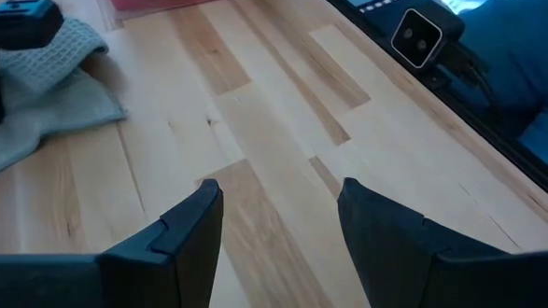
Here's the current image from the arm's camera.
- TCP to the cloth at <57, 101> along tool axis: 185 millimetres
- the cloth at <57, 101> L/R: left
